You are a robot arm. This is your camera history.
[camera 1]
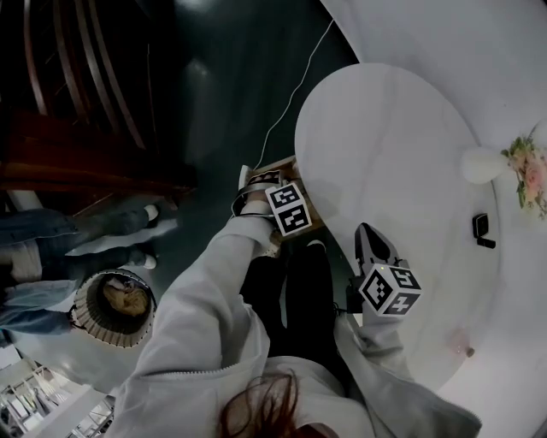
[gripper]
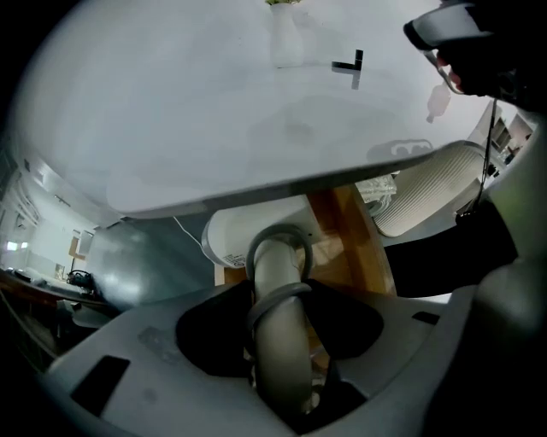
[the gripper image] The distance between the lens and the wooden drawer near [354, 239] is 0.194m.
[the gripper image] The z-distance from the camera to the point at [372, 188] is 0.403m.
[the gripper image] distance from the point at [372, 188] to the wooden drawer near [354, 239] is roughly 0.341m
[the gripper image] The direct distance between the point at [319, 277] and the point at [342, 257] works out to 0.060m.
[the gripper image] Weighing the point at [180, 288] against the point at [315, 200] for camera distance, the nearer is the point at [315, 200].
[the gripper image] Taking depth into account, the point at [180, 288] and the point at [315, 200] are 1.076m apart.
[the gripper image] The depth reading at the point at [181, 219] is 1.012m.
